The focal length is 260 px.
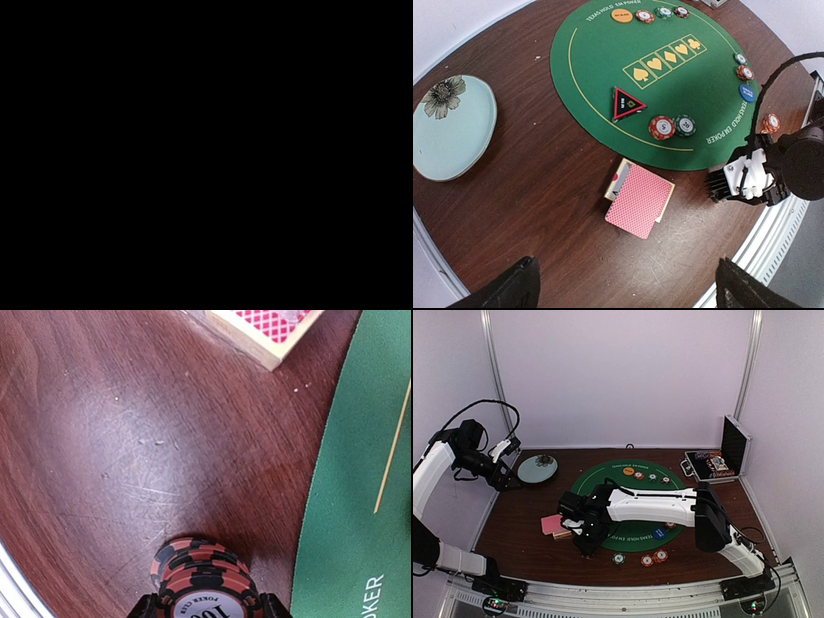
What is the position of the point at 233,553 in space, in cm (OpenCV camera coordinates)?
(1.2, 3.7, 10.2)

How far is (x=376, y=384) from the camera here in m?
0.090

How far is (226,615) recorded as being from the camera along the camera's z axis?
0.260 ft

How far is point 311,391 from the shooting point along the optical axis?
96 millimetres

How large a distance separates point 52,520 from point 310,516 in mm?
127

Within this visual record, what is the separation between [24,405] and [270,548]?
0.141m

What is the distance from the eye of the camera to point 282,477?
102 millimetres

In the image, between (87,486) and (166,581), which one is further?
(87,486)

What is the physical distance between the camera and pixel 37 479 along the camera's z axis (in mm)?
113

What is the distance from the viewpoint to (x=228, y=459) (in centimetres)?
10.3

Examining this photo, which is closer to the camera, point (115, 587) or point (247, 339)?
point (247, 339)

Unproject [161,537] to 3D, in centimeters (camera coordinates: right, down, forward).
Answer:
(-2.0, 3.3, 11.1)

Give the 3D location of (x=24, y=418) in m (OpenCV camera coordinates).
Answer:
(-0.093, -0.024, 0.108)

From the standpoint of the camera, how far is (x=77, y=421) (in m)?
0.106

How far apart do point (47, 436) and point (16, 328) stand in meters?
0.067

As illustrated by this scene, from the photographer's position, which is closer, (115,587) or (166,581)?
(166,581)

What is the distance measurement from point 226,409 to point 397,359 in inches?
3.33

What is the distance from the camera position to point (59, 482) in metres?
0.112

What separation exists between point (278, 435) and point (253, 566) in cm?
6.0

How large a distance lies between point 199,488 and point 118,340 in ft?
0.243

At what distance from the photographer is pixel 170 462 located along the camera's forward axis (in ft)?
0.345
